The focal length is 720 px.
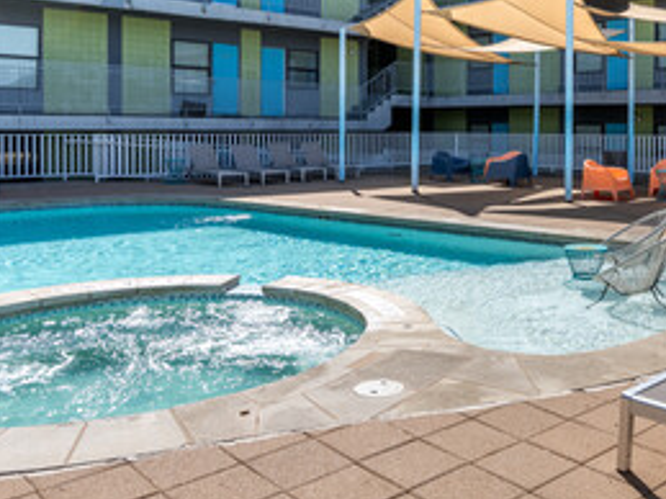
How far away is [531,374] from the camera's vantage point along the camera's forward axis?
421 centimetres

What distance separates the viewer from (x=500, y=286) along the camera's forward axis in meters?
7.89

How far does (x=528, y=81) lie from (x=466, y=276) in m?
15.4

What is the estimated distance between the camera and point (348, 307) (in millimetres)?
6200

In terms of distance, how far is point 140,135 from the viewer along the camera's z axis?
20575 mm

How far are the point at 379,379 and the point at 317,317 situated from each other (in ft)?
7.43

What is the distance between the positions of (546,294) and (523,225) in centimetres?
310

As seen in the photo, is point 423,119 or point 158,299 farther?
point 423,119

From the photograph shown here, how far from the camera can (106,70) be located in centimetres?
2054

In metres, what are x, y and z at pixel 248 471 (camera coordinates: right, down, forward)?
(-0.31, 0.91, 3.37)

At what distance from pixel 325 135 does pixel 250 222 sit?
996 centimetres

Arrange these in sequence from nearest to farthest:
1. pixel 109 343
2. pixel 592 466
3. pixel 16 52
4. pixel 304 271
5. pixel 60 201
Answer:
1. pixel 592 466
2. pixel 109 343
3. pixel 304 271
4. pixel 60 201
5. pixel 16 52

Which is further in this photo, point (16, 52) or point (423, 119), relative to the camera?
point (423, 119)

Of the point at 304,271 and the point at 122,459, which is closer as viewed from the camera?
the point at 122,459

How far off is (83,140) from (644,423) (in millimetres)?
17987

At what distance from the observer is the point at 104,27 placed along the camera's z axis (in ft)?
68.3

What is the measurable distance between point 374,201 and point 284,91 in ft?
32.9

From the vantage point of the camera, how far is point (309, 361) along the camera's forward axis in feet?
18.9

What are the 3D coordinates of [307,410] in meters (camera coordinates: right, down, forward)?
(-0.09, 0.80, 3.96)

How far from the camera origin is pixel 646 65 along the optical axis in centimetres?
1864

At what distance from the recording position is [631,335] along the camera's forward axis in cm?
570

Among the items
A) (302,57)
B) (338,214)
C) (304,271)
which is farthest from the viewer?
(302,57)

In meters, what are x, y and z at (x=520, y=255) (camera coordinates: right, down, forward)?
(2.56, 0.09, 9.50)
